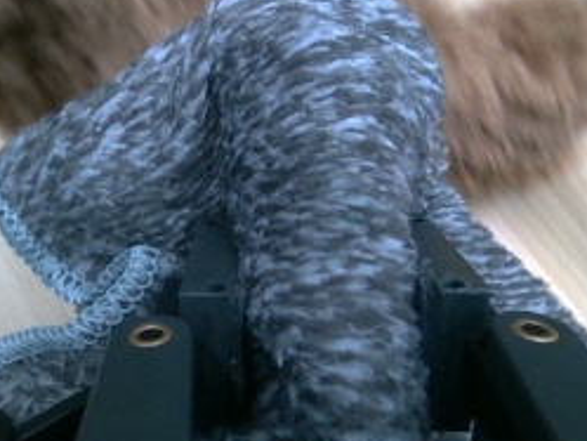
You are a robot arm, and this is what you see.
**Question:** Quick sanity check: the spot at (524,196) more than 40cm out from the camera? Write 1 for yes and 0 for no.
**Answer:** 0

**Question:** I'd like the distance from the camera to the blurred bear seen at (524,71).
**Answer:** about 20.1cm

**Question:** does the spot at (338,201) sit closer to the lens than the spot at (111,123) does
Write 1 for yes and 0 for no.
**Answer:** 1

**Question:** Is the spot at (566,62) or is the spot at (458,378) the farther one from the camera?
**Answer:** the spot at (566,62)

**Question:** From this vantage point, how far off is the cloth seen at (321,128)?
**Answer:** about 8.4cm

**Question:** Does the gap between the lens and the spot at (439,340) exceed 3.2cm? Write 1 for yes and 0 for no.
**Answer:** 1

